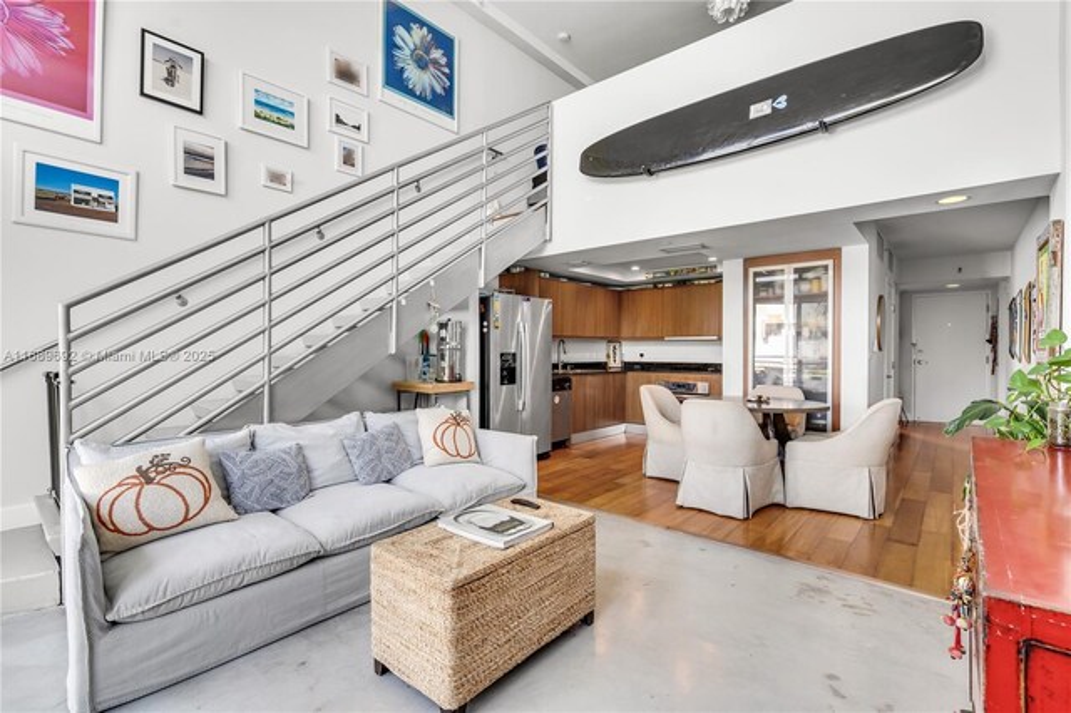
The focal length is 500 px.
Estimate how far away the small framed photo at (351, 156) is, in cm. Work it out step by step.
Endpoints: (349, 139), (349, 174)
Physical size: about 31.5 cm
Size in pixels = 174 - 139 = 35 px
Depth = focal length * physical size / size in pixels = 500 * 31.5 / 35 = 450.0 cm
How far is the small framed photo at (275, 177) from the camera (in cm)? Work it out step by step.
Endpoints: (261, 175), (293, 183)
Physical size: about 25.6 cm
Size in pixels = sqrt((293 - 261)^2 + (183 - 175)^2) = 33 px
Depth = focal length * physical size / size in pixels = 500 * 25.6 / 33 = 387.9 cm
